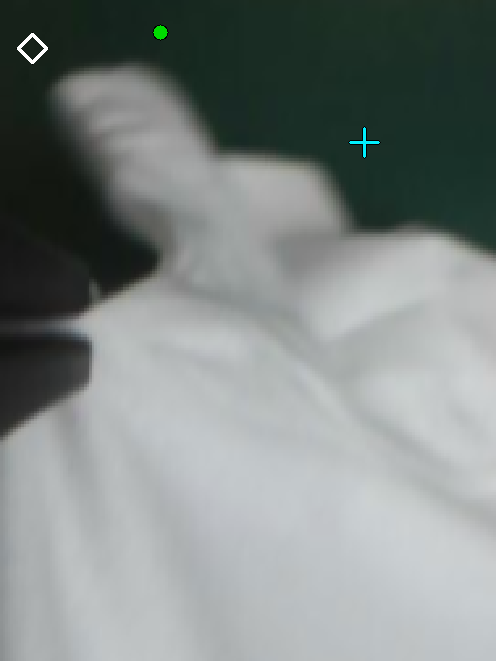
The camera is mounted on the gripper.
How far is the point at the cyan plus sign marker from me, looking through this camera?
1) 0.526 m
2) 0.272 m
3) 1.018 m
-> 2)
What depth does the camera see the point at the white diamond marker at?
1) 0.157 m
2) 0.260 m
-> 2)
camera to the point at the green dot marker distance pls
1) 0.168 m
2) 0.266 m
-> 2)
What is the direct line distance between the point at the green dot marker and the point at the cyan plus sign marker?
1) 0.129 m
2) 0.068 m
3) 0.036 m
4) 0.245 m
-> 2)
